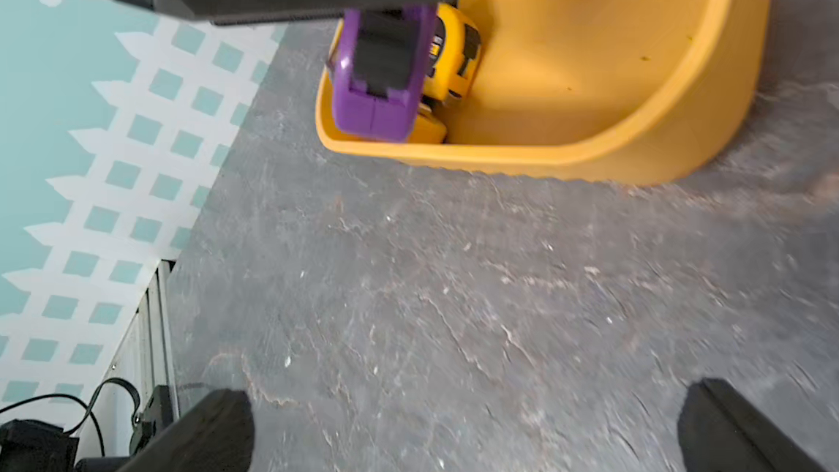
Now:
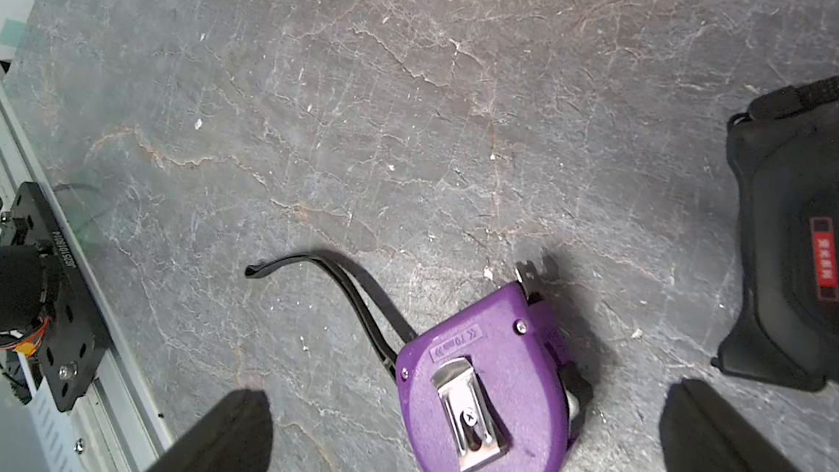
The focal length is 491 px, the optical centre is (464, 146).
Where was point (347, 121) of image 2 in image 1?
[405, 394]
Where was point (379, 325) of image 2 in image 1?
out of view
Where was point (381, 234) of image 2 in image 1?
out of view
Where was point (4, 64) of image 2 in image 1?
[171, 264]
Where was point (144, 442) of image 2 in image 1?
out of view
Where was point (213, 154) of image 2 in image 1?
[294, 398]
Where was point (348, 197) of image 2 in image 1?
out of view
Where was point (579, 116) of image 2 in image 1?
[633, 457]
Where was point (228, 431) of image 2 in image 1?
on the gripper
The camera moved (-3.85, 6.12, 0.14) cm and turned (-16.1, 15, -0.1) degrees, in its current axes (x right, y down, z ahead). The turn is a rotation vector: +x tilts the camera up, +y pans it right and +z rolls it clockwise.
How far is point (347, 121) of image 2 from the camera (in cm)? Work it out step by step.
Same point in image 1: (405, 394)
Lens distortion: small, but non-square pixels can throw off triangulation
Depth by eye: about 27.1 cm
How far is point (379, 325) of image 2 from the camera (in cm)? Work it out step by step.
Same point in image 1: out of view, so can't triangulate
Depth by eye: about 24.3 cm
